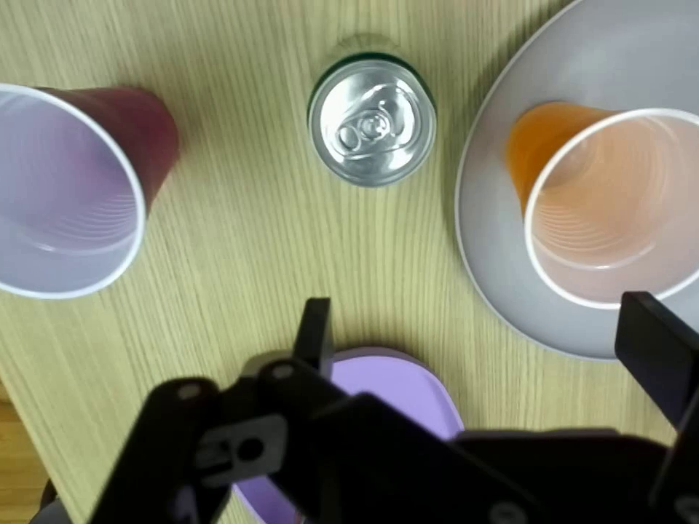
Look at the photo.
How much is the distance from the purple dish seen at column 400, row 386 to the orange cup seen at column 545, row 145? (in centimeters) approx. 22.7 centimeters
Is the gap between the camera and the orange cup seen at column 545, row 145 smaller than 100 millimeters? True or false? false
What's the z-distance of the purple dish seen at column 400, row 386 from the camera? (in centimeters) approx. 40.7 centimeters
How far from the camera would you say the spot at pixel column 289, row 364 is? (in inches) approx. 4.7 inches
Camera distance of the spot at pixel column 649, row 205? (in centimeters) approx. 27.2 centimeters
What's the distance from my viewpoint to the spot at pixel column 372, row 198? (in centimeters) approx. 35.2 centimeters
